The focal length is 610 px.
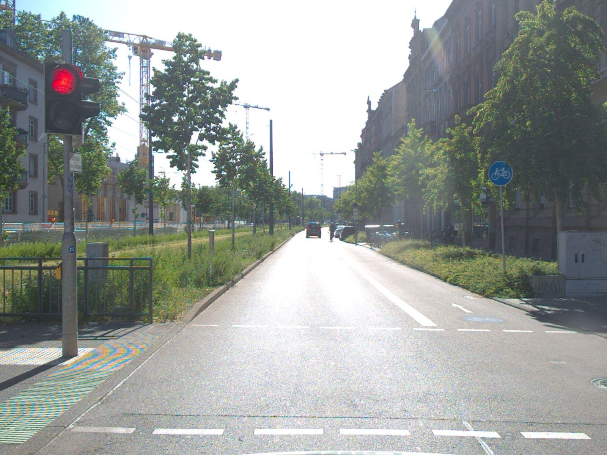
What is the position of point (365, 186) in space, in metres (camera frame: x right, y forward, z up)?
(5.79, 56.99, 3.66)

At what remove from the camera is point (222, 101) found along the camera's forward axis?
16817 mm

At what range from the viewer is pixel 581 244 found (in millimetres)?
14185

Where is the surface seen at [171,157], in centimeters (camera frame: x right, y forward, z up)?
(-362, 1691, 183)

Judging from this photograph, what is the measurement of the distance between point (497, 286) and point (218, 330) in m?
8.21

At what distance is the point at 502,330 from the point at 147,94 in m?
10.5

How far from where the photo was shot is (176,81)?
51.7ft

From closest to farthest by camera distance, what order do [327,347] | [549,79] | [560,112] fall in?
1. [327,347]
2. [560,112]
3. [549,79]

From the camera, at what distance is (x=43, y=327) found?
359 inches

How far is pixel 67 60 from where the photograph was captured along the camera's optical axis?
7.01 metres

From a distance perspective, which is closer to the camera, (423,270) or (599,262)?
(599,262)

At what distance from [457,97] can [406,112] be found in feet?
81.5

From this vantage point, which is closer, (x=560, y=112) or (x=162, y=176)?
(x=560, y=112)

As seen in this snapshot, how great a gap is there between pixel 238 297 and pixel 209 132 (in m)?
5.09

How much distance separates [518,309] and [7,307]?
30.6 feet

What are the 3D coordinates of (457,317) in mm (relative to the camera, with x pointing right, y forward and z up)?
(2735, 10827, -1523)

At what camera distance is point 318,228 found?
74487 mm

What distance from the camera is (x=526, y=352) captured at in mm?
7729

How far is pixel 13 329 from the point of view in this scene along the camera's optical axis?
9033 millimetres

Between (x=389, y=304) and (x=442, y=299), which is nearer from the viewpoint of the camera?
(x=389, y=304)

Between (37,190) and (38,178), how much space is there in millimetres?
1117

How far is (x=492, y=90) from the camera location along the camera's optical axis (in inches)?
677

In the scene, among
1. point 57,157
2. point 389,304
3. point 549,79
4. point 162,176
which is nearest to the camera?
point 389,304
